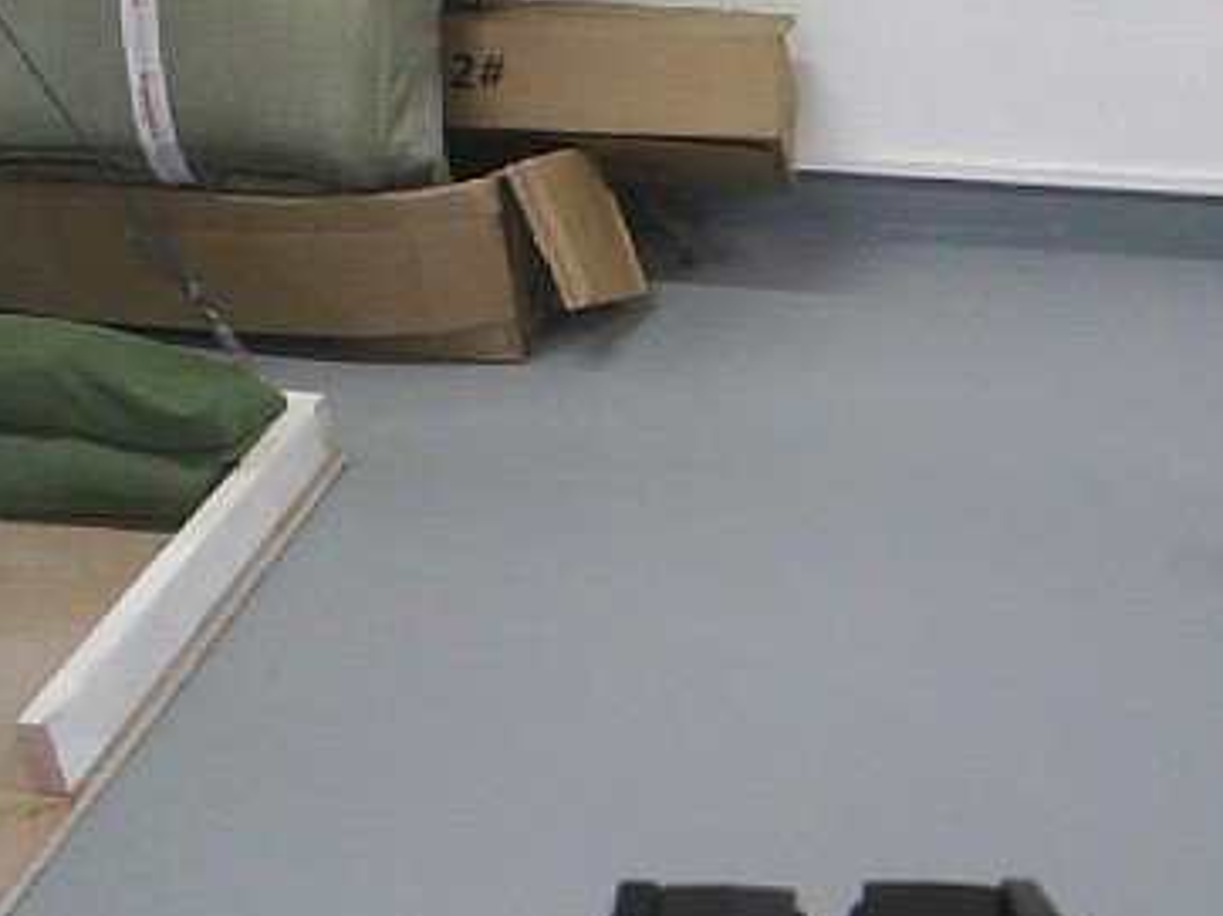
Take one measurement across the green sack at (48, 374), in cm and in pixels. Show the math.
Real span ≈ 12.4 cm
Endpoints: (43, 430), (54, 323)
Apparent span = √((54 − 43)² + (430 − 323)²) = 108 px
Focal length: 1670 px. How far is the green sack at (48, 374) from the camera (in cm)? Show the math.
Distance = focal length × real span ÷ apparent span = 1670 × 12.4 ÷ 108 = 191.7 cm
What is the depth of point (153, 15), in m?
2.12
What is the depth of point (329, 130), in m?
2.14
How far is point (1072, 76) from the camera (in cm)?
260.1
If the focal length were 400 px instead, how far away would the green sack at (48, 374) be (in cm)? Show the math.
Distance = focal length × real span ÷ apparent span = 400 × 12.4 ÷ 108 = 45.9 cm
